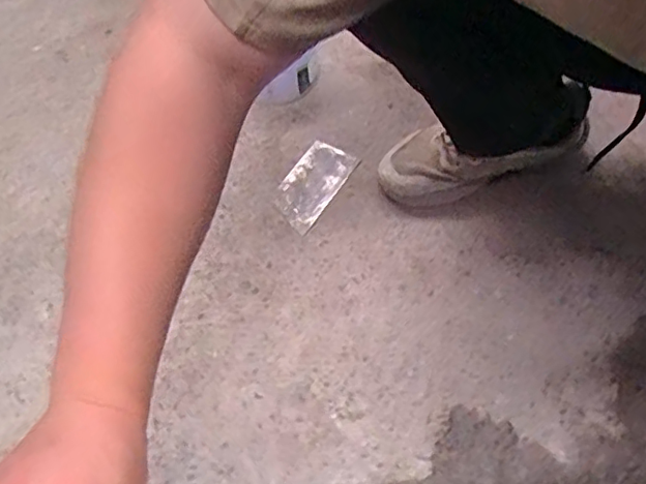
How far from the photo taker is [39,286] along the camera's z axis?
75.2 cm

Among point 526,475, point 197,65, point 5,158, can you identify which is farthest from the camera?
point 5,158

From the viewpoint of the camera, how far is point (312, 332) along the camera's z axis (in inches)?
27.42

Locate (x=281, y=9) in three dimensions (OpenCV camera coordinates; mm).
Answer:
(-24, -130, 330)

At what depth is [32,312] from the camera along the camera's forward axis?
0.734 meters

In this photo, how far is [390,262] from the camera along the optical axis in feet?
2.413

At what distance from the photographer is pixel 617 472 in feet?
1.953

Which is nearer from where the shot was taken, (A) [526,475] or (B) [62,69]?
(A) [526,475]

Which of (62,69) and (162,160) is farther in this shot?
(62,69)

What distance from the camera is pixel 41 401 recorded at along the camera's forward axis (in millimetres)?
695

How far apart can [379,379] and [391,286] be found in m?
0.117

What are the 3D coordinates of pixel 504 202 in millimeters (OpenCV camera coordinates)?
(235, -52, 761)

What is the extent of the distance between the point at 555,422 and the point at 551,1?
487 millimetres

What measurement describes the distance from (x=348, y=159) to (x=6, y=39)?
0.654 meters

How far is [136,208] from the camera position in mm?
364

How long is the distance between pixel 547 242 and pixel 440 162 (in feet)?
0.547

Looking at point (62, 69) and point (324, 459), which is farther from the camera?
point (62, 69)

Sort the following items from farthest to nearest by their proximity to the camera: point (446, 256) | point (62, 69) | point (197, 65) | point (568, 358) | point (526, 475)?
1. point (62, 69)
2. point (446, 256)
3. point (568, 358)
4. point (526, 475)
5. point (197, 65)

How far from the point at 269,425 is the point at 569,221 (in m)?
0.449

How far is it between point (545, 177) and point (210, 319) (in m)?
0.469

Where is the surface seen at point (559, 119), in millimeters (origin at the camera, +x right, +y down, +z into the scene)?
(279, -145, 692)

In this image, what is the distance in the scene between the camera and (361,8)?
0.343 meters

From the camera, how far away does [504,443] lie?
61.5cm
